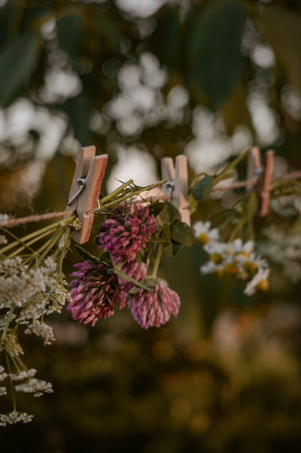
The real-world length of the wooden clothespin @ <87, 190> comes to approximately 4.5 cm.
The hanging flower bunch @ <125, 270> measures 4.9 cm across.
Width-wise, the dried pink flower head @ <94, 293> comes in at 2.5 cm.
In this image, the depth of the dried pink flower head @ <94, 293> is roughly 24.3 cm.
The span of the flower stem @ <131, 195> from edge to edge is 0.2 cm.
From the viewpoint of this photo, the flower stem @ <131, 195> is 25.7 cm away.
